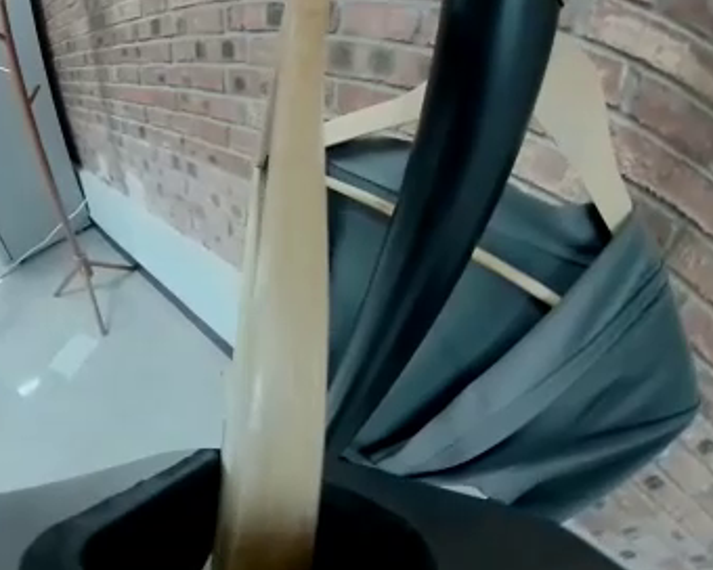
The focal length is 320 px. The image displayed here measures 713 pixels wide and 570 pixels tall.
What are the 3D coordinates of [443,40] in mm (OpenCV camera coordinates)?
(44, -102, 124)

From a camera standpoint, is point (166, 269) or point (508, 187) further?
point (166, 269)

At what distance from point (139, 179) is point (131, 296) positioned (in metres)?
0.506

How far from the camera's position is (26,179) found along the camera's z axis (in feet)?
2.925

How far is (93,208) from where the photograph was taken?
1.245 meters

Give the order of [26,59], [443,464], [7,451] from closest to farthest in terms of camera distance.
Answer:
1. [443,464]
2. [7,451]
3. [26,59]

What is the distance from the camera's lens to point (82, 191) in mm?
1211

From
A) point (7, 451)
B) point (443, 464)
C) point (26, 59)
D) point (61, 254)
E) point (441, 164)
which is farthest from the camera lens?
point (61, 254)

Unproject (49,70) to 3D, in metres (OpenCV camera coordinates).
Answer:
(-1.358, -1.109, 0.873)

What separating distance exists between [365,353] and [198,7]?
70.1 centimetres

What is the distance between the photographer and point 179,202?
842mm

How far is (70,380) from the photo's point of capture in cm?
75.7

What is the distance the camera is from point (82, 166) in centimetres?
115.7

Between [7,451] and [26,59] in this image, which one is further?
[26,59]

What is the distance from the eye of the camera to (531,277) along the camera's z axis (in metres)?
0.237

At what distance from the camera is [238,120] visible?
1.908 feet

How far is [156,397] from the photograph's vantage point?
2.755 feet

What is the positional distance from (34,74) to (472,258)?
1737 millimetres

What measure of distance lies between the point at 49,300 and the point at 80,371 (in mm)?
465

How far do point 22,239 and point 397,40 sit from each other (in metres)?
1.757

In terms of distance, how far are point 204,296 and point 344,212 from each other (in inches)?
34.19

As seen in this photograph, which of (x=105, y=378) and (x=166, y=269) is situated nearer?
(x=105, y=378)

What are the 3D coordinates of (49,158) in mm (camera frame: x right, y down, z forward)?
(-1386, -649, 969)
